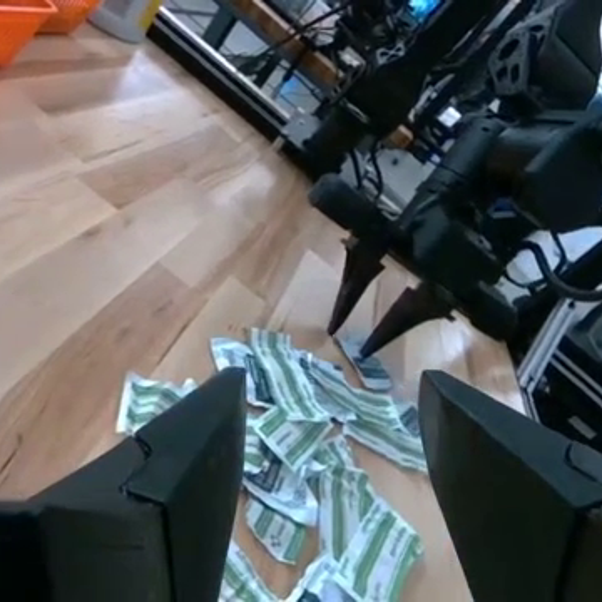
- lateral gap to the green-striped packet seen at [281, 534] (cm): left: 1.1
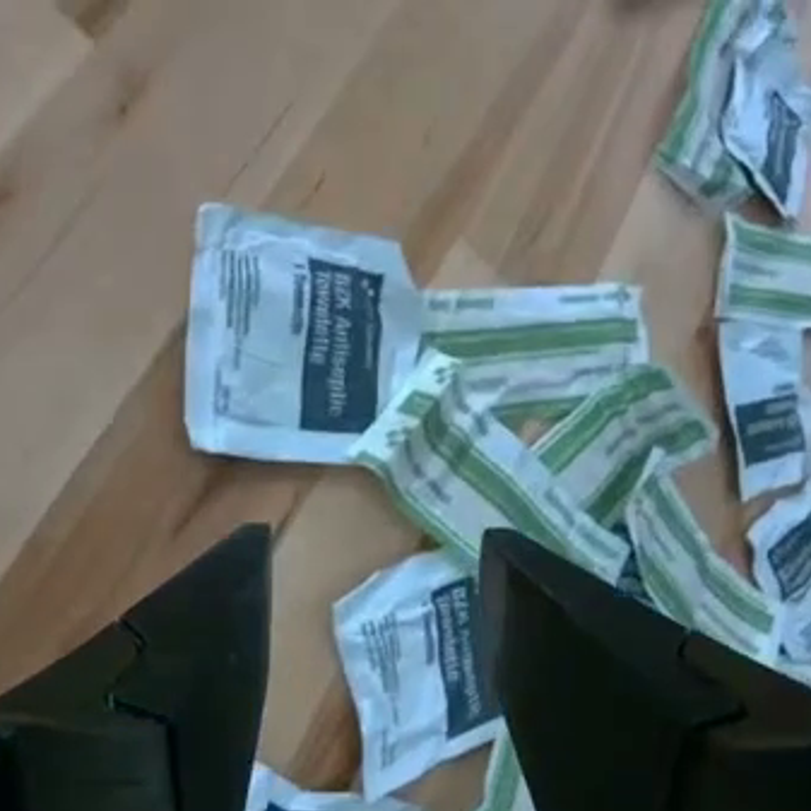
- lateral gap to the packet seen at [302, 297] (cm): left: 1.2
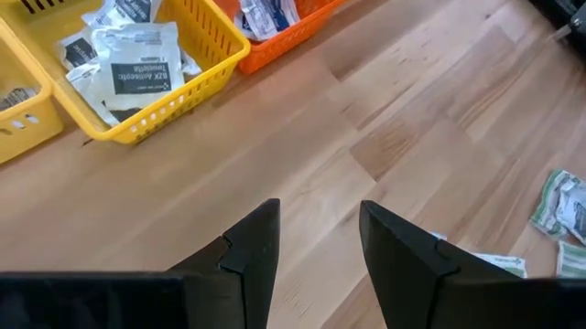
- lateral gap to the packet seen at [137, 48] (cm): left: 11.6
